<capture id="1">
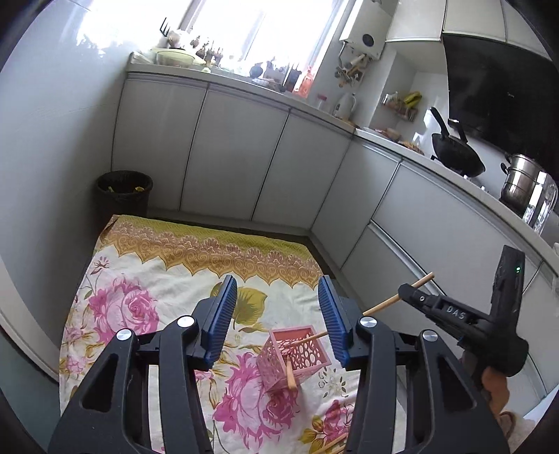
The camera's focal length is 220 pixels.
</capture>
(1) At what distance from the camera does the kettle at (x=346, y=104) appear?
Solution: 137.2 cm
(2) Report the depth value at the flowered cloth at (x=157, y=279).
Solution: 38.6 cm
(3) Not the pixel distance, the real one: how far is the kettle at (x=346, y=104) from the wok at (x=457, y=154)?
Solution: 96.8 cm
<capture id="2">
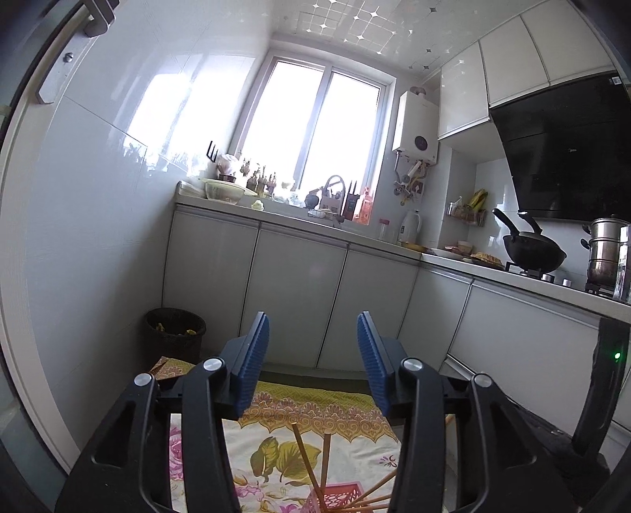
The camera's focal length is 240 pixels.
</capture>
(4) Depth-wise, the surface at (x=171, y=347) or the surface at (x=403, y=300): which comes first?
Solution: the surface at (x=171, y=347)
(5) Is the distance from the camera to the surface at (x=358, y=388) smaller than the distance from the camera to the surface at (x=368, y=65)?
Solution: yep
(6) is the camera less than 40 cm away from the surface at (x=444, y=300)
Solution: nope
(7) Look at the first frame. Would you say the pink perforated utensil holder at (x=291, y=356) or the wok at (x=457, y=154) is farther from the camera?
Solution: the wok
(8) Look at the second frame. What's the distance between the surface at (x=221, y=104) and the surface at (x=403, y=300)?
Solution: 144.2 cm
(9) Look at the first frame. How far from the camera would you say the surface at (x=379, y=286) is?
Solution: 84.8 cm
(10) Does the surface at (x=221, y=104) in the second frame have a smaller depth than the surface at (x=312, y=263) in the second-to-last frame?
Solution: nope
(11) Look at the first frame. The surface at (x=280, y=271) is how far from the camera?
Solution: 56.4 cm
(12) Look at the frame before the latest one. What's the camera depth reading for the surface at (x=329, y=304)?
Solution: 9.7 cm
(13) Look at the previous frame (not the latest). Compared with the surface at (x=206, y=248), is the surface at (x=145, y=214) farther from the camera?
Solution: yep
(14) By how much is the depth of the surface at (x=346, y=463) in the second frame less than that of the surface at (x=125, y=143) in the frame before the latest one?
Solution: 38.0 cm
